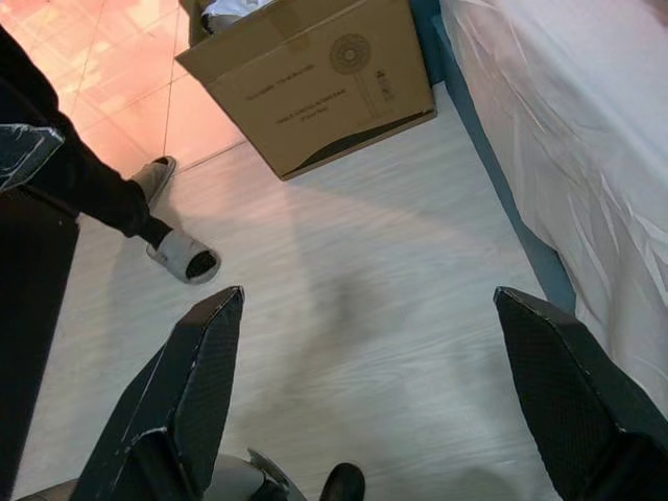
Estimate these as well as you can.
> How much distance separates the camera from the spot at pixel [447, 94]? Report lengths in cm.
Roughly 102.4 cm from the viewpoint.
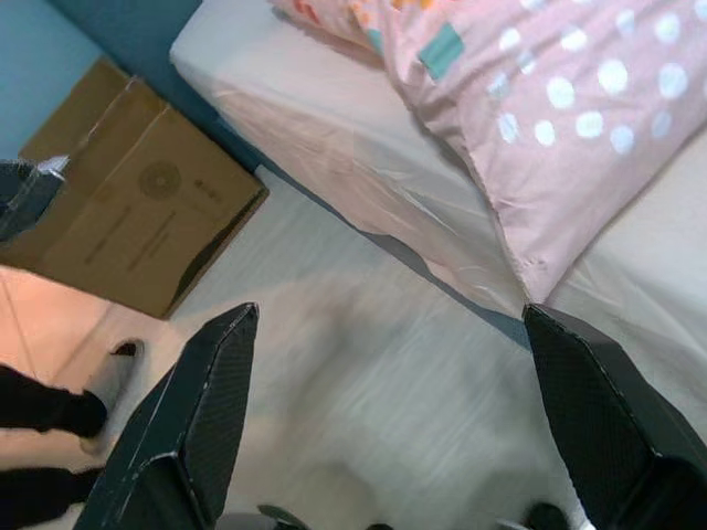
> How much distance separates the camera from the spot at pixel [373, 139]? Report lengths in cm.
Roughly 46.5 cm from the viewpoint.
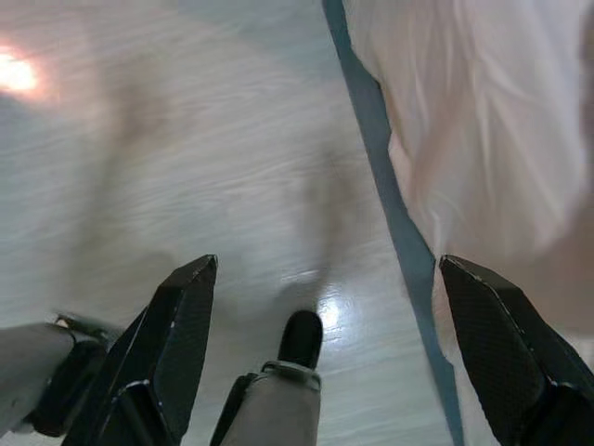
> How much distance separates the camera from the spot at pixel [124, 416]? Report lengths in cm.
Roughly 6.5 cm from the viewpoint.
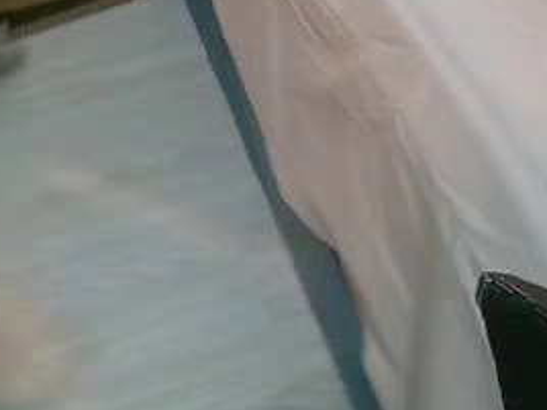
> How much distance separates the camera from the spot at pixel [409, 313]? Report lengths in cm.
Roughly 46.2 cm from the viewpoint.
